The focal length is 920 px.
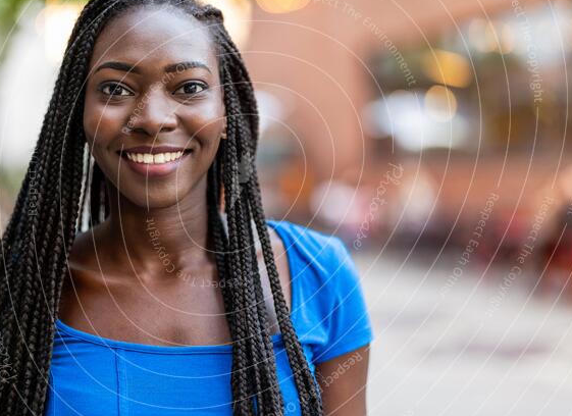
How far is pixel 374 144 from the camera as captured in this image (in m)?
16.7

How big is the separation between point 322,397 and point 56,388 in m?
0.50

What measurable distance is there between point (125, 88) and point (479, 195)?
12.3 metres

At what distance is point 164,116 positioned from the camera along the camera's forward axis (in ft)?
5.16

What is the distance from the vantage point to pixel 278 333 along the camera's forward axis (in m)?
1.74

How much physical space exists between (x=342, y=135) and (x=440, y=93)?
15.8ft

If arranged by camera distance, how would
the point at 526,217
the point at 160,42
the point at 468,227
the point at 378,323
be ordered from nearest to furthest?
the point at 160,42 < the point at 378,323 < the point at 526,217 < the point at 468,227

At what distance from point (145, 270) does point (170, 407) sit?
27 centimetres

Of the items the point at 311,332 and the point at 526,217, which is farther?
the point at 526,217

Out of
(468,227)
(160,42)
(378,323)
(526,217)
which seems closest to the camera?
(160,42)

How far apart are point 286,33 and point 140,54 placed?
1669 cm

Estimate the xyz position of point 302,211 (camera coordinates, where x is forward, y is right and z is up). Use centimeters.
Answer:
(1841, 33, -7)

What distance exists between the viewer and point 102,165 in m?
1.64

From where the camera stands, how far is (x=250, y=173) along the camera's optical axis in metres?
1.84

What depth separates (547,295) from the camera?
1038 cm

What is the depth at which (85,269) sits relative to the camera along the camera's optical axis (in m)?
1.77

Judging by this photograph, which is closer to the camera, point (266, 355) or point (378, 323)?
point (266, 355)

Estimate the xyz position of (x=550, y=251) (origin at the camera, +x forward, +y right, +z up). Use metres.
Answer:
(8.77, 2.49, -0.41)

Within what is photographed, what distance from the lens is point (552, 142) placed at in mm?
11918

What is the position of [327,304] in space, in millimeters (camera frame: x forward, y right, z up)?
(1744, 79, -183)

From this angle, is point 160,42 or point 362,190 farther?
point 362,190

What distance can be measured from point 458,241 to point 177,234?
12888mm

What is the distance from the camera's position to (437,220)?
13.8 metres
